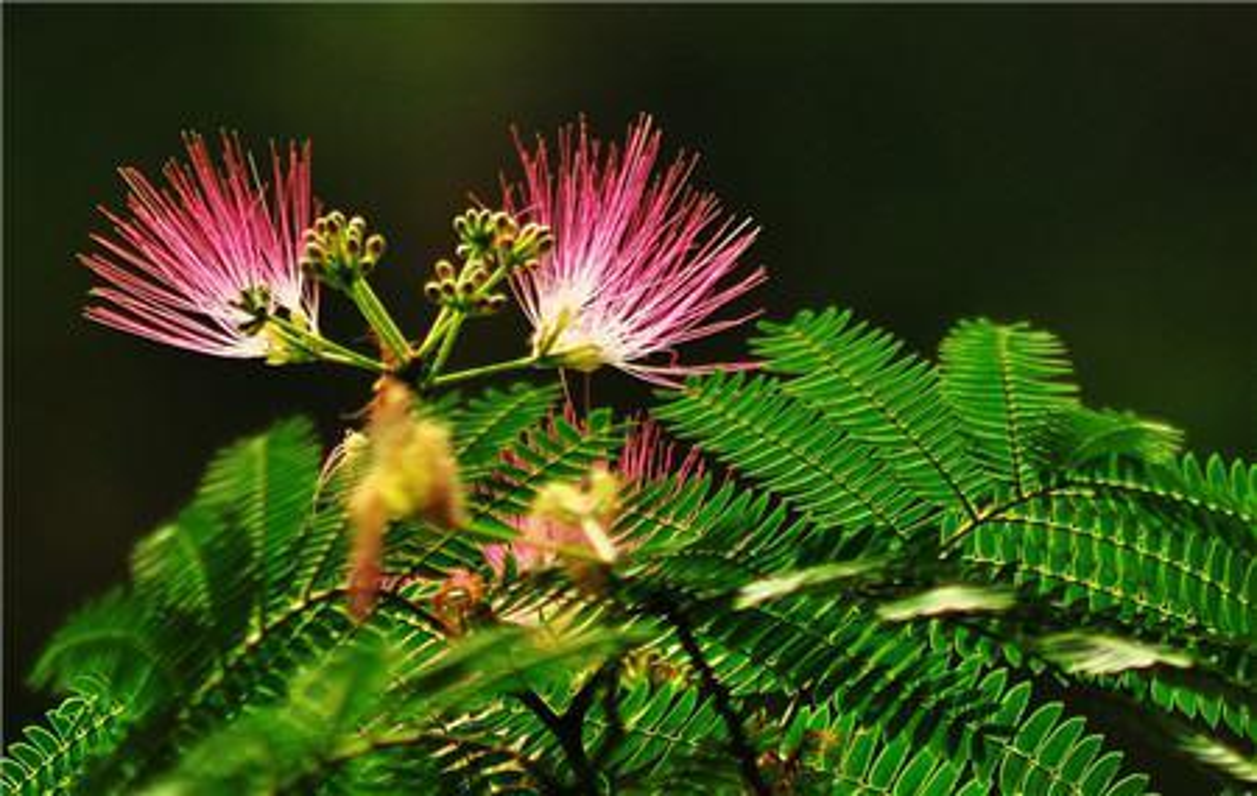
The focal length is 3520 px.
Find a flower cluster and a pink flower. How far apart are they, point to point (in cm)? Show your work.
Flower cluster: pixel (540, 247), depth: about 47.8 cm
Pink flower: pixel (627, 255), depth: about 47.5 cm
Gap in the image plane: about 1.2 cm
Depth gap = 47.8 - 47.5 = 0.3 cm
Straight-line distance = sqrt(gap in the image plane^2 + depth gap^2) = sqrt(1.2^2 + 0.3^2) = 1.2 cm
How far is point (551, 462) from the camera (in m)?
0.424
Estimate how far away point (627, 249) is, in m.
0.475
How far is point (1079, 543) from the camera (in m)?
0.440
